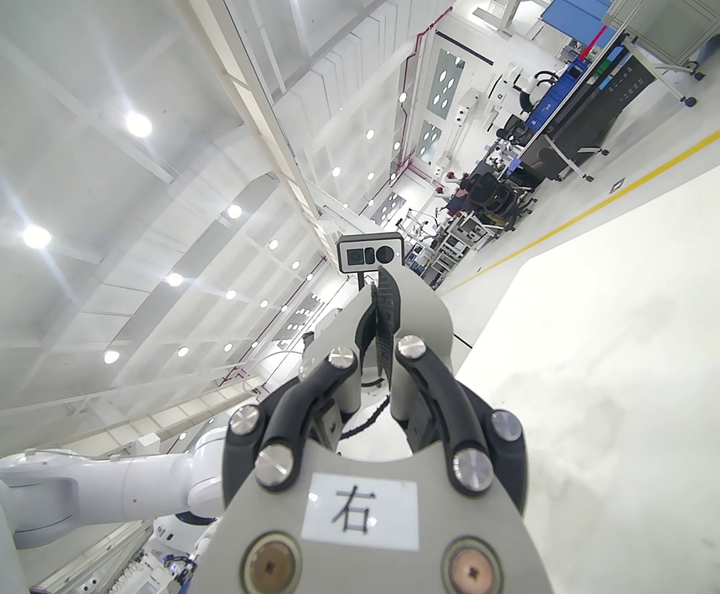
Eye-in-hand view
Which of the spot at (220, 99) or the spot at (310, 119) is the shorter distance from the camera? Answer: The spot at (220, 99)
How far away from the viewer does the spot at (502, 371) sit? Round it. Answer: 0.5 m
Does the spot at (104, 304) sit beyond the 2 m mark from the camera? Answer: Yes
